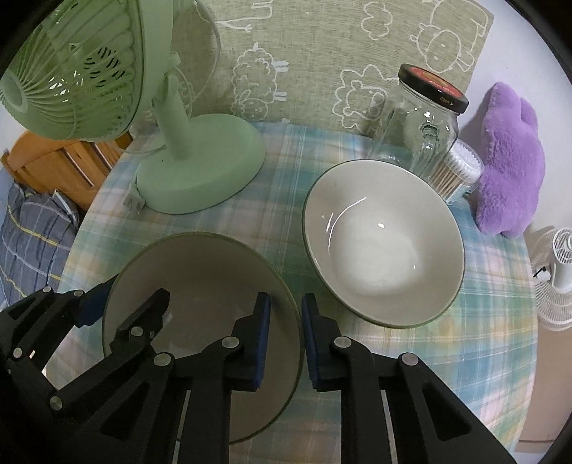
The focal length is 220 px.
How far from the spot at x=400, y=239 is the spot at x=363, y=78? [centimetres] 20.9 cm
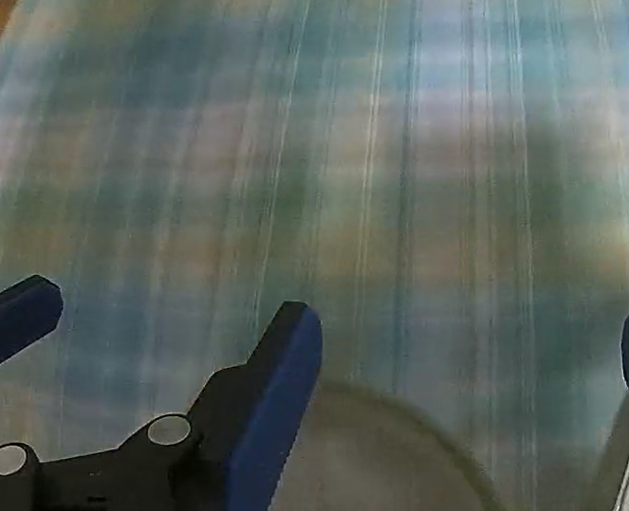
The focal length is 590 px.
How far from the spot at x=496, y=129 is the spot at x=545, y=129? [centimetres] 2.6 cm
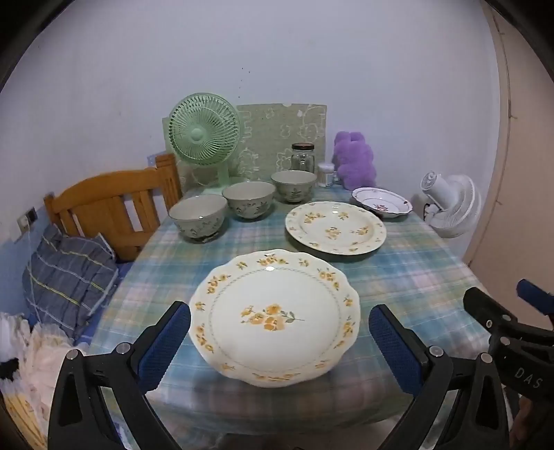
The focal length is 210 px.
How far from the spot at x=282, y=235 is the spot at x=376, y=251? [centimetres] 19.3 cm
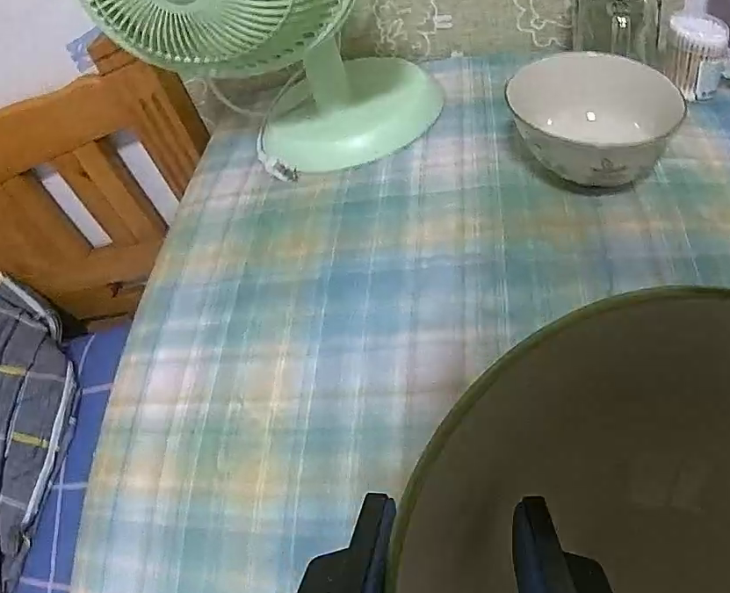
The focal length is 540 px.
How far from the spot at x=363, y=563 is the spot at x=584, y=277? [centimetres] 28.0 cm
